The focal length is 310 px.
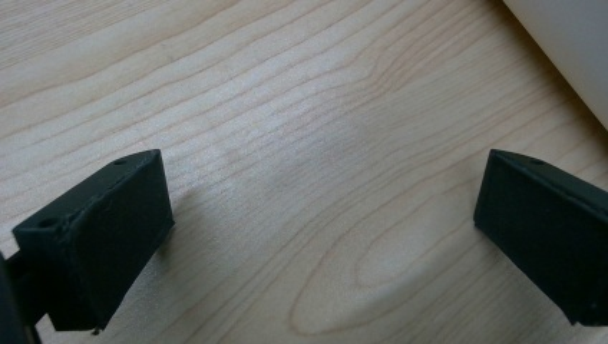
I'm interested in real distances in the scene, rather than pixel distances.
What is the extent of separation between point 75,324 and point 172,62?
0.094 m

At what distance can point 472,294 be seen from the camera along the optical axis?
0.091m

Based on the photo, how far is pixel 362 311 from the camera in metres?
0.088

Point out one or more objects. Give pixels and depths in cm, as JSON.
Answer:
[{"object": "bin wall", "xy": [572, 49], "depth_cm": 10.5}]

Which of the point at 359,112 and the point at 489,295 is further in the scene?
the point at 359,112

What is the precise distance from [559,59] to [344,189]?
9.2 cm

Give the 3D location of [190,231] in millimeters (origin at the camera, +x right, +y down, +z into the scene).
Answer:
(-35, 18, 96)

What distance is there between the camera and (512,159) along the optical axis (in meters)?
0.075

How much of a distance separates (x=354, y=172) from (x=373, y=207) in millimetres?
13

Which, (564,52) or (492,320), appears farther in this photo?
(564,52)

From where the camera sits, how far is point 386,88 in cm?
11.7

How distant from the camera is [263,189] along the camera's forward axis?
0.333 ft

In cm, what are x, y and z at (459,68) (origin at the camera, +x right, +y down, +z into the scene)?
(6.1, -4.1, 12.1)

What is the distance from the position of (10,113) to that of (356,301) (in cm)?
13.4

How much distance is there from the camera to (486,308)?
8.9cm

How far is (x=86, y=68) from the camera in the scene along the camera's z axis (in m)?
0.117

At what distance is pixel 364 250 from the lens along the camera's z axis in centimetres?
9.5
